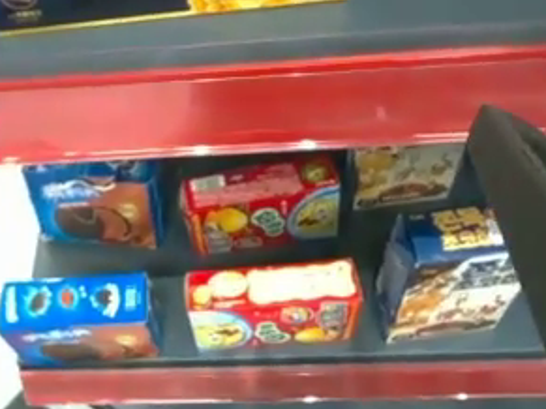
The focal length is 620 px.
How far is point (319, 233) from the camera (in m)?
0.617
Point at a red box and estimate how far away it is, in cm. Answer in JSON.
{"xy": [263, 306], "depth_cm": 53.5}
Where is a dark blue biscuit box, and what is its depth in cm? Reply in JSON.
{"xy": [75, 319], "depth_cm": 53.5}
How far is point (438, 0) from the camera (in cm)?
25.8
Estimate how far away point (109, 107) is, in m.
0.257
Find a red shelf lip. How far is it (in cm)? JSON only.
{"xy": [516, 378], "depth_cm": 55.4}
